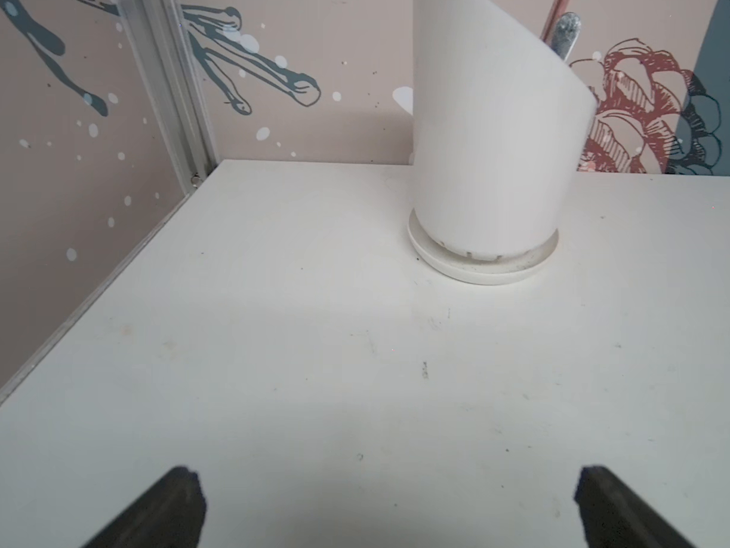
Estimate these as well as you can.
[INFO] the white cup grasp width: 10.2 centimetres.
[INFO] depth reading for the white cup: 20.6 centimetres.
